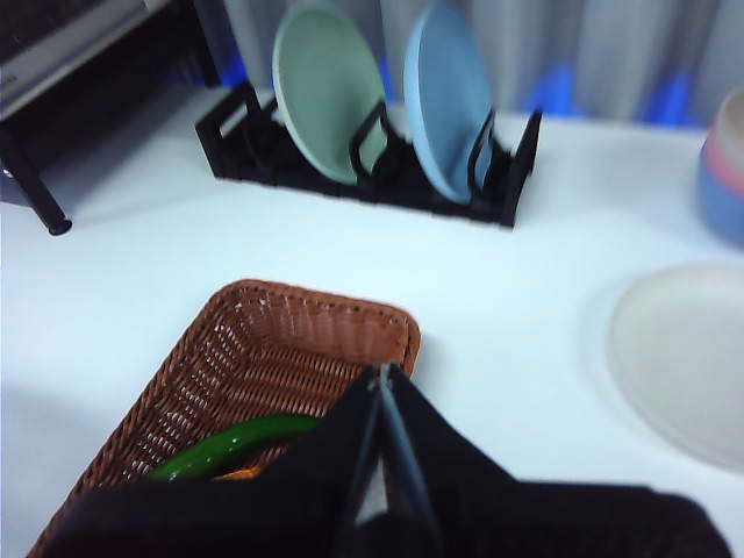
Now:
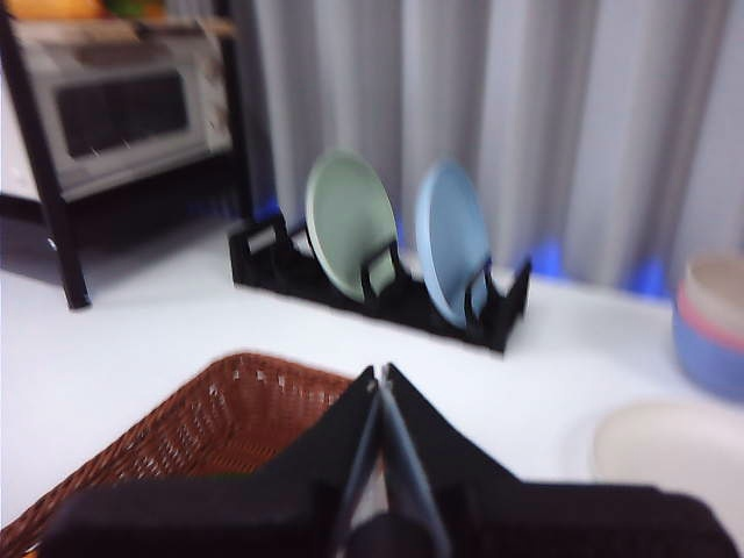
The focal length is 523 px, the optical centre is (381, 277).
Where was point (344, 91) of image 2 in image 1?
out of view
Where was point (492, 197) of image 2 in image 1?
[490, 26]
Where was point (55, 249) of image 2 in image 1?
[11, 178]
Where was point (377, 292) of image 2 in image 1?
[370, 169]
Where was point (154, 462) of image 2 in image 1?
[177, 413]
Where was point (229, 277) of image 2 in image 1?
[208, 169]
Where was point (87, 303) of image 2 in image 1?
[68, 224]
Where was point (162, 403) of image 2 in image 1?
[170, 355]
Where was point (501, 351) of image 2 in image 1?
[511, 225]
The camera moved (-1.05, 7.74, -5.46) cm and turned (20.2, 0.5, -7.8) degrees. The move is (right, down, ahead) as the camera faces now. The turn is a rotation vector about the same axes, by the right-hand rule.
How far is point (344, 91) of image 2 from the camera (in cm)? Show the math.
Match in image 1: out of view, so can't triangulate
Estimated depth ~ 85.1 cm
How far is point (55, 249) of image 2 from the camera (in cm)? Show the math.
Match in image 1: (11, 178)
Lens distortion: small
Without the rotation = (11, 178) rotated by (-20.2, -0.5, 7.8) degrees = (16, 314)
Parallax in y = 314 - 249 = 65 px
Pixels from centre = 314 - 277 = 37 px
Depth = (focal length * move down - pixels from centre * move ahead) / parallax = (523 * 7.74 - 37 * (-5.46)) / 65 = (4048.02 - (-202.02)) / 65 = 4250.04 / 65 = 65.4 cm
